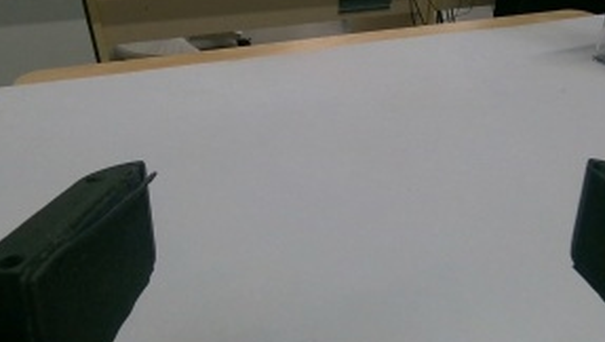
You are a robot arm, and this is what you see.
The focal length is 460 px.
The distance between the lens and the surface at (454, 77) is 421 mm.
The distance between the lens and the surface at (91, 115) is 355 mm.
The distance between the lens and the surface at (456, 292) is 208 mm.
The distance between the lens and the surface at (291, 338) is 189 mm.
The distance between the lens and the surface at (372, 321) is 196 mm.
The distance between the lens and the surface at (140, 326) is 194 mm.
